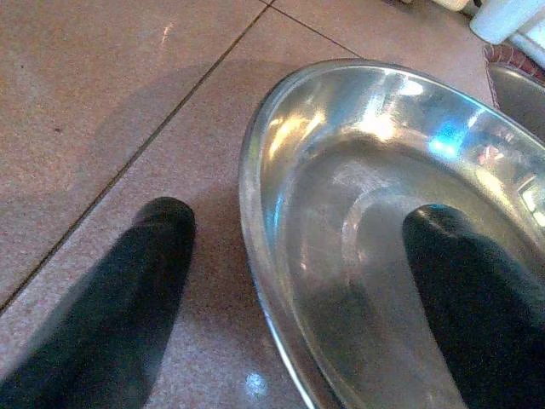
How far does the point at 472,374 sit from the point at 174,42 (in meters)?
0.17

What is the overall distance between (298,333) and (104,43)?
14.9cm

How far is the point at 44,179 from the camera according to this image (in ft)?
0.34

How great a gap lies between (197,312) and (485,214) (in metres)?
0.15

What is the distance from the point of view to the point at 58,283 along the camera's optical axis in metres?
0.09

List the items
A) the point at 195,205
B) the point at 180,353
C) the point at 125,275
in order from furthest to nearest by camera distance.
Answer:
1. the point at 195,205
2. the point at 180,353
3. the point at 125,275

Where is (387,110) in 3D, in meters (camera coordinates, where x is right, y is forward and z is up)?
(0.052, 0.159, 0.045)

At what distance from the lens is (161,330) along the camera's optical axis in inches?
2.87

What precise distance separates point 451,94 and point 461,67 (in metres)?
0.15

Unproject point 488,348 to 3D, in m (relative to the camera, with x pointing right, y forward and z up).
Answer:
(0.041, 0.066, -0.027)

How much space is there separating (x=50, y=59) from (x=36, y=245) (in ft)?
0.27

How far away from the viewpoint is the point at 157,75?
146 mm

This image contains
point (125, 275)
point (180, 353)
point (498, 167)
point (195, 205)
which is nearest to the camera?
point (125, 275)

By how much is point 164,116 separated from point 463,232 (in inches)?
4.43

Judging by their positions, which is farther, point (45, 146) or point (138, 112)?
point (138, 112)

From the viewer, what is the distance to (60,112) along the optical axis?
0.12 metres

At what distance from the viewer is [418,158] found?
17.1cm

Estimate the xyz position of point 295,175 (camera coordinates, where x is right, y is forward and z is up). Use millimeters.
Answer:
(8, 134, 12)

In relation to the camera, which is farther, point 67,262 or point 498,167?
point 498,167

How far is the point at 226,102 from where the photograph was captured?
152mm

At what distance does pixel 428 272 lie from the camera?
8.8cm

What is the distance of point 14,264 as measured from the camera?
3.49 inches

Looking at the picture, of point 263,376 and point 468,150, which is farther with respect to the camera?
point 468,150
